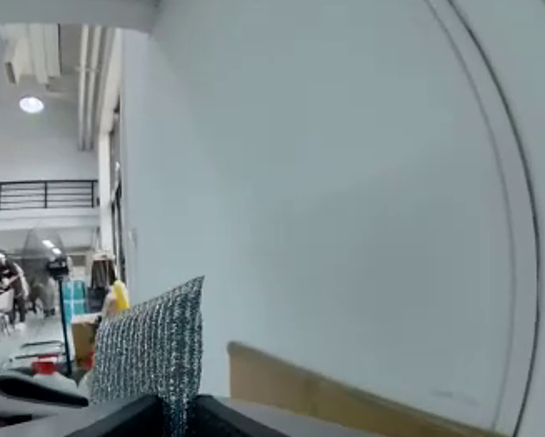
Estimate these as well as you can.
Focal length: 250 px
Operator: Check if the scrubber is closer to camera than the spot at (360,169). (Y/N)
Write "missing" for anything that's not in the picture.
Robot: Y
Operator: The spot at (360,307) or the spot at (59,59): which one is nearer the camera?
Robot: spot at (360,307)
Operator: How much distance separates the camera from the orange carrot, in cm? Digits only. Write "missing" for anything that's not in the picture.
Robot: missing
